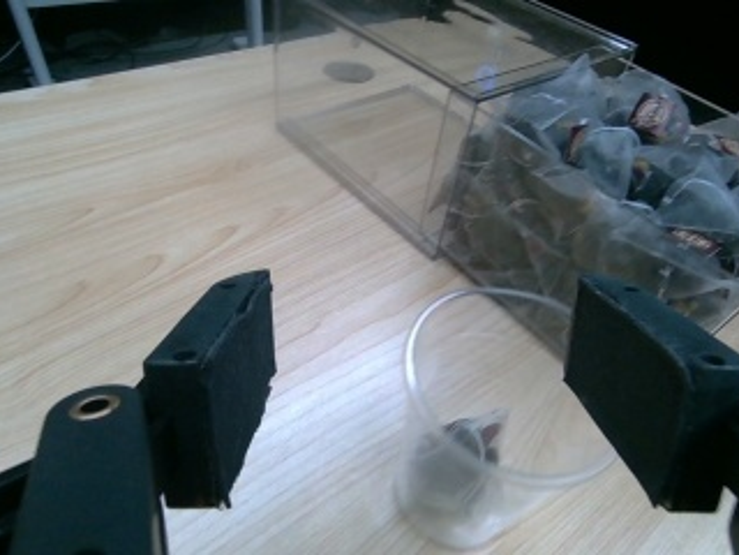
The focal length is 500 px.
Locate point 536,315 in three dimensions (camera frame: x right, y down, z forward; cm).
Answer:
(6.0, 1.4, 17.9)

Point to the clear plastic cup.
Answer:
(502, 417)

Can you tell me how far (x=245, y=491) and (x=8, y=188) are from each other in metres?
0.26

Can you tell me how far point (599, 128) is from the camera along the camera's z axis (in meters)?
0.26

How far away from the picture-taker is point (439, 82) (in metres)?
0.25

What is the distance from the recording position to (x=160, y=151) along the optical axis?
0.37 m

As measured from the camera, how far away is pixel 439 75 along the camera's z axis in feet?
0.83

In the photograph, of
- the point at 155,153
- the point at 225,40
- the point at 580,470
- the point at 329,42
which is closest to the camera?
the point at 580,470

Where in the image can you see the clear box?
(527, 139)

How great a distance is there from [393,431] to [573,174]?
143 millimetres

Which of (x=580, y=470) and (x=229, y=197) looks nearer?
(x=580, y=470)

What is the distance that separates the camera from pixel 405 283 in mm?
302

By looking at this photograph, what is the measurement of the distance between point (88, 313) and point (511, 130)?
9.16 inches

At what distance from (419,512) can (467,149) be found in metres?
0.17

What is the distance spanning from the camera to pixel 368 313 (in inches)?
11.07

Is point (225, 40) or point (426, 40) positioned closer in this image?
point (426, 40)

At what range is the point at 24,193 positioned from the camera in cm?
31.8

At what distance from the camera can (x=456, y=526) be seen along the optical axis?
0.18 meters

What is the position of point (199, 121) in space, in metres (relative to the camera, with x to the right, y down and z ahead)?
(-0.135, -0.125, 0.400)
